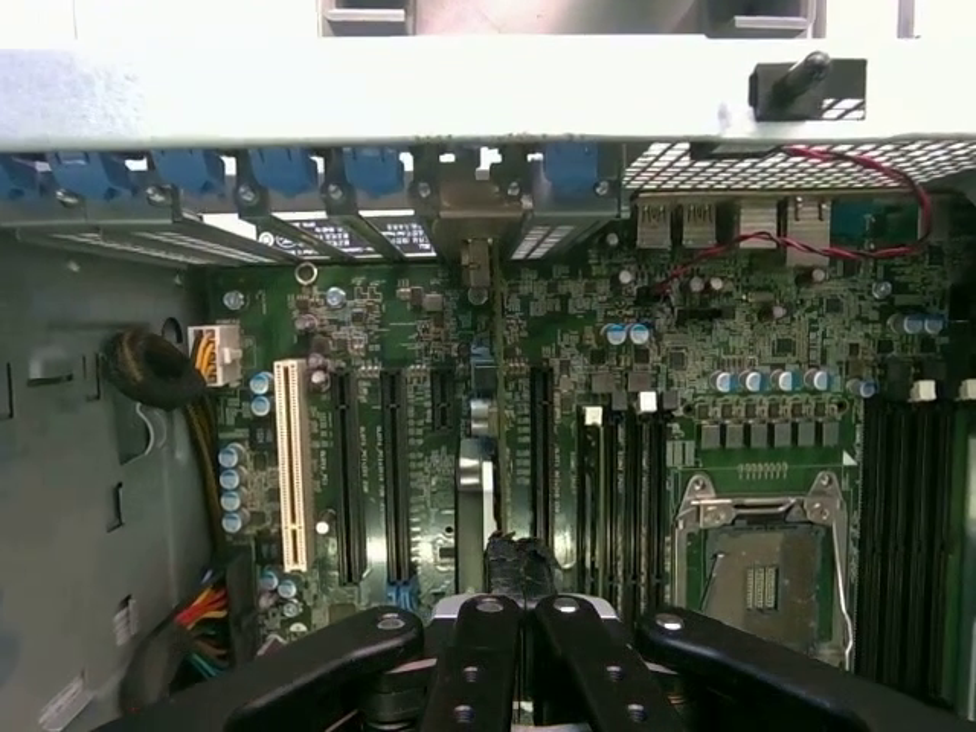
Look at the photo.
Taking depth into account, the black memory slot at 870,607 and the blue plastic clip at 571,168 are 25 cm apart.
